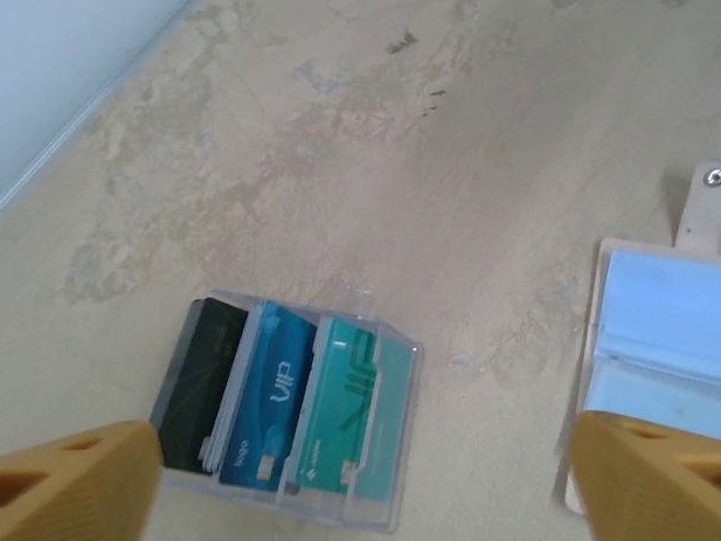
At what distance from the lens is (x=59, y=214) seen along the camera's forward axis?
413mm

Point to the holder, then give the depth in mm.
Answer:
(670,341), 250 mm

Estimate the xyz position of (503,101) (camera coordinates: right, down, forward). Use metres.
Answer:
(0.112, -0.133, 0.357)

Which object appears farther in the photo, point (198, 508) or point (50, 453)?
point (198, 508)

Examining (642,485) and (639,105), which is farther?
(639,105)

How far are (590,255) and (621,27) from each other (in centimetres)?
21.1

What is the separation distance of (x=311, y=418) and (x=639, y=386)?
0.176m

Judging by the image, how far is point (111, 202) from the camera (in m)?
0.404

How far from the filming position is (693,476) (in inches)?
2.55

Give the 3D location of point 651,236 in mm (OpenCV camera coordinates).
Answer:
(182, -21, 285)

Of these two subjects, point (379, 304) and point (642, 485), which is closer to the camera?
point (642, 485)

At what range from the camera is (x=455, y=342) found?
0.926 feet

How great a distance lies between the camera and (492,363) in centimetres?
27.2

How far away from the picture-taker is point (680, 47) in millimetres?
342

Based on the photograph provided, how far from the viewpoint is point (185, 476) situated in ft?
0.732

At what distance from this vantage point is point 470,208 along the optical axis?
0.321 meters

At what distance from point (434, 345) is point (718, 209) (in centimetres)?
18.8

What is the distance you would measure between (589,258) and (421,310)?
0.110m
